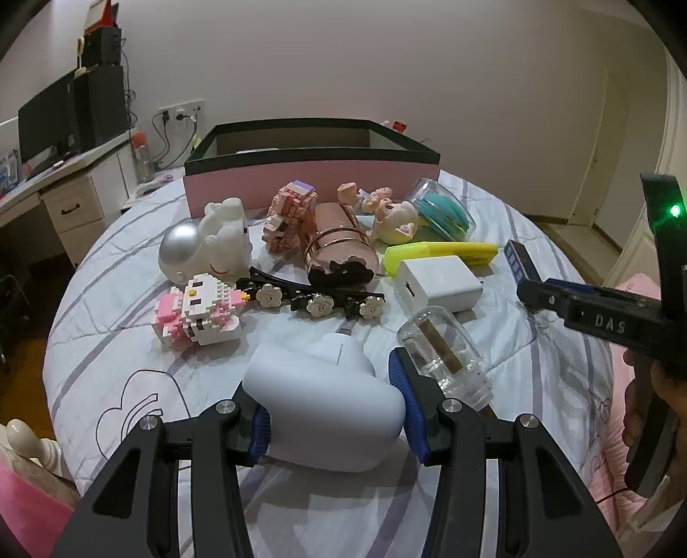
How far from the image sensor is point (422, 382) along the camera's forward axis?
8.9 cm

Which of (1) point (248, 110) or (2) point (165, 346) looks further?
(1) point (248, 110)

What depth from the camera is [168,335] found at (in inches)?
4.62

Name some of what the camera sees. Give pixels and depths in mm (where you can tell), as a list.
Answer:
- pale striped bedsheet (123, 347): 120 mm
- yellow highlighter (439, 250): 192 mm
- white charger block (439, 281): 165 mm
- clear glass jar (443, 347)
- copper-coloured cylinder (342, 250): 162 mm

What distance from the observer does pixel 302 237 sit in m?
0.188

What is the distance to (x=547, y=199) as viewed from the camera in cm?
204.8

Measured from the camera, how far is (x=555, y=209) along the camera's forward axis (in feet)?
7.112

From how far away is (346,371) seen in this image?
0.088 m

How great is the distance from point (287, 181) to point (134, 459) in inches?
9.99

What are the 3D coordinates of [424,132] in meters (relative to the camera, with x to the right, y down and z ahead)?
(0.492, -0.880, 1.401)

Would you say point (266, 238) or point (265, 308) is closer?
point (265, 308)

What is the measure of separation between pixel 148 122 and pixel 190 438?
151.0 centimetres

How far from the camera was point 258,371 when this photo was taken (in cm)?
8.1

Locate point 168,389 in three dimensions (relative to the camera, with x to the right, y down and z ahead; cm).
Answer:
(-9.0, 5.6, 10.9)

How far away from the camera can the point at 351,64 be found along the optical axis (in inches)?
41.29

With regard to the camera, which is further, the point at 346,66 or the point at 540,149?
the point at 540,149

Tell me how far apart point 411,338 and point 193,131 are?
141.3 centimetres

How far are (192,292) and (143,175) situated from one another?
4.375 feet
